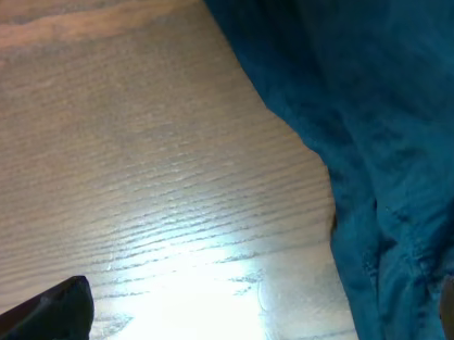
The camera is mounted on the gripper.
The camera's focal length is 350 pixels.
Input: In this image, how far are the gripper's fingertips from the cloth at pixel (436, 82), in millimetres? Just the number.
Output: 181
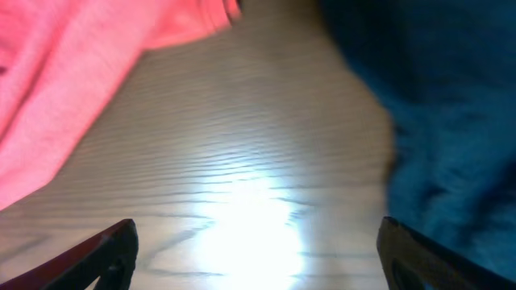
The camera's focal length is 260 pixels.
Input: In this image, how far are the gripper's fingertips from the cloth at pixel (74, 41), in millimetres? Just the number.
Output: 241
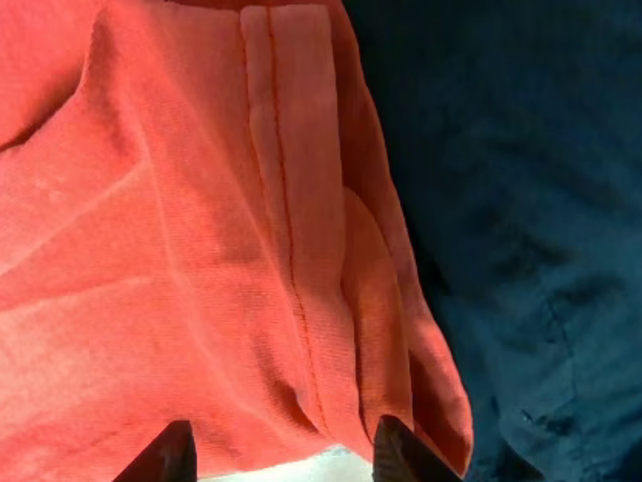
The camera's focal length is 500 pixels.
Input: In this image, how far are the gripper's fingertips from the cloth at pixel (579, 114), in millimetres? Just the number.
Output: 98
